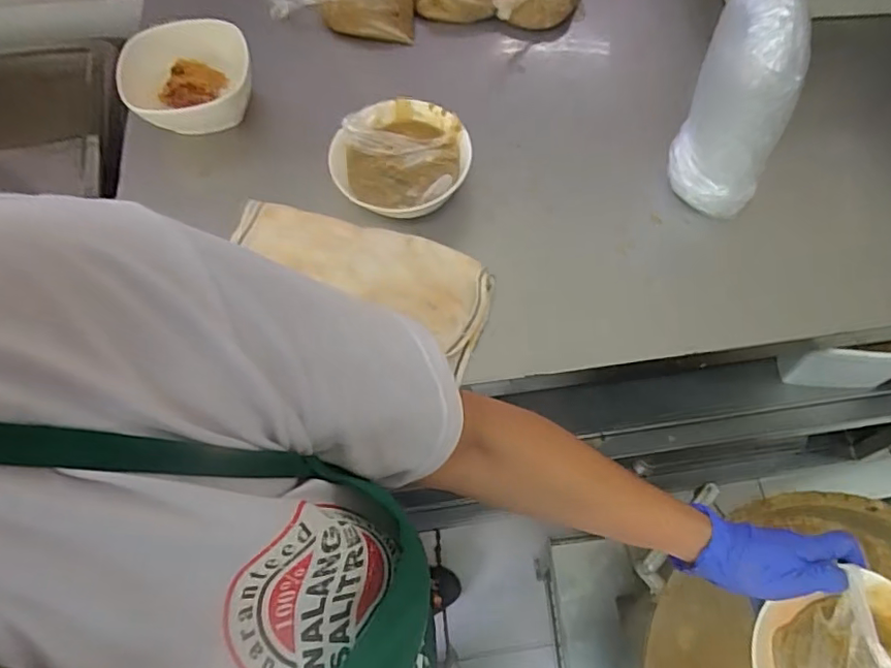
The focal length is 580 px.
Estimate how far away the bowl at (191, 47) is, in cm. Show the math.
Edges: (116, 77), (251, 77)
Actual size ≈ 15.3 cm
Apparent size = 251 − 116 = 135 px
Depth = focal length × actual size / apparent size = 580 × 15.3 / 135 = 65.7 cm
